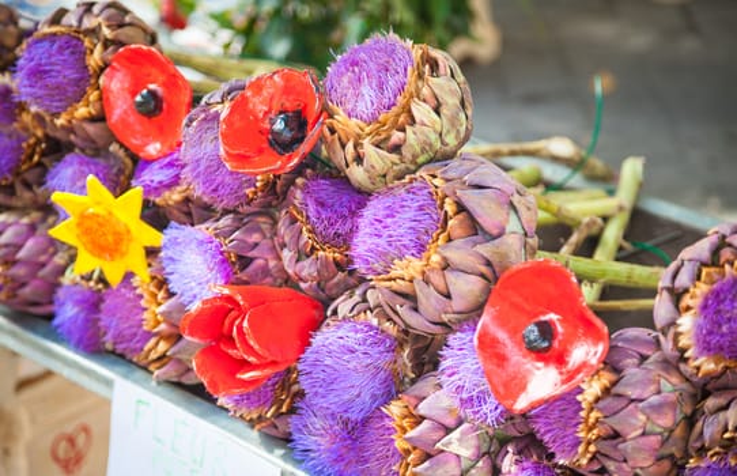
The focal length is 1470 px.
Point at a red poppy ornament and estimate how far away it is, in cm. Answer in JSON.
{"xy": [537, 335], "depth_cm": 72.9}
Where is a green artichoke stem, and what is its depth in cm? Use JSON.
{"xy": [548, 153], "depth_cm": 113.6}
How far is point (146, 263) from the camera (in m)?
0.882
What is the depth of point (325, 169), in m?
0.835
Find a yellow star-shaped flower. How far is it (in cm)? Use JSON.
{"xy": [106, 230], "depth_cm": 88.5}
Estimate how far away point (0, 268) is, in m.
0.946
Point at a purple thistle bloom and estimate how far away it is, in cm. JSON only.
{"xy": [468, 378], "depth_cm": 74.5}
